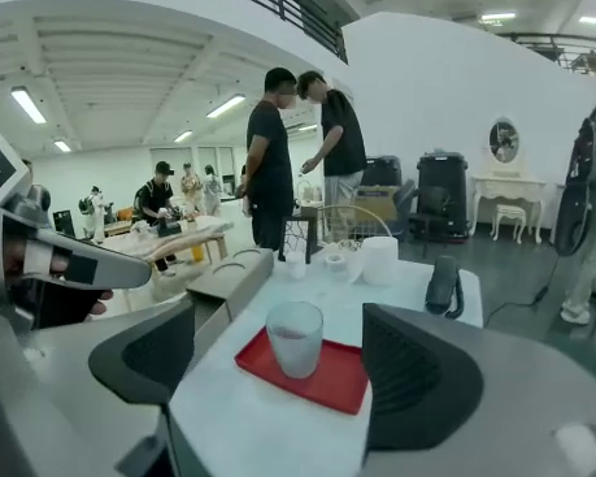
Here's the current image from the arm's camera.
Measured from the camera, point (x=294, y=358) is 0.24 meters away.
The depth gap between the tray at (x=333, y=384) and the farther point (x=262, y=91) is 2.75 meters.
The straight-line distance between point (x=105, y=167) and point (x=196, y=255) is 4.12 meters.
Of the two, point (x=196, y=55) and point (x=196, y=255), the farther is point (x=196, y=255).
Looking at point (x=440, y=212) and point (x=152, y=126), the camera sits closer to point (x=440, y=212).
The Euclidean distance from the tray at (x=333, y=384) to point (x=152, y=126) measures 5.16 meters.
The image puts point (x=105, y=167) at a depth of 3.52 meters.
